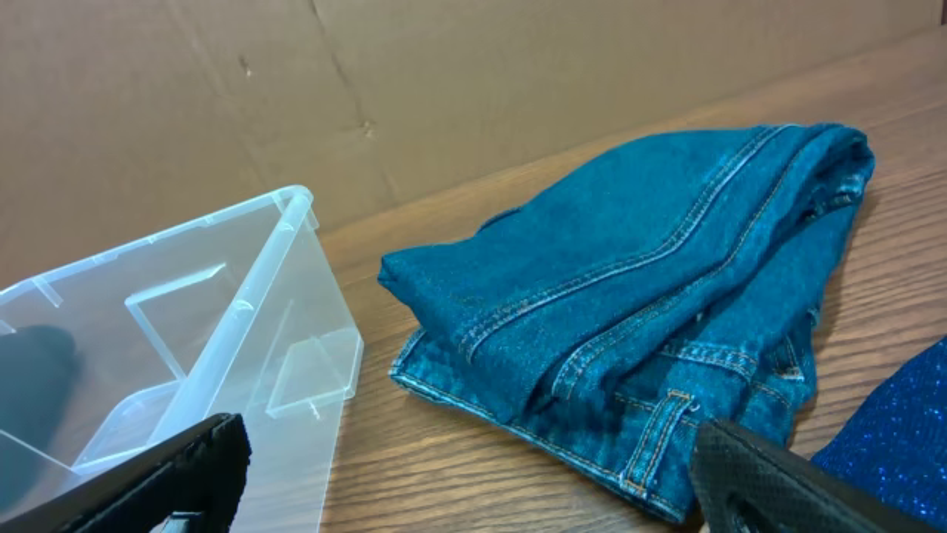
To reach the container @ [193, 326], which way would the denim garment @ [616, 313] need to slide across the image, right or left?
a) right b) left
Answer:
b)
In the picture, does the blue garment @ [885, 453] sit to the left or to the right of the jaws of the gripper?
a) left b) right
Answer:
b)
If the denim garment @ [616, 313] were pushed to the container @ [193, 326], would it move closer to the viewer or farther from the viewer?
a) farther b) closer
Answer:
a)
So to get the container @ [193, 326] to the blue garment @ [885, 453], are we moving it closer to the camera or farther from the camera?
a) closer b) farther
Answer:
a)
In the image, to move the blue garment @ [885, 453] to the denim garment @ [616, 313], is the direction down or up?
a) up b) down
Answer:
a)
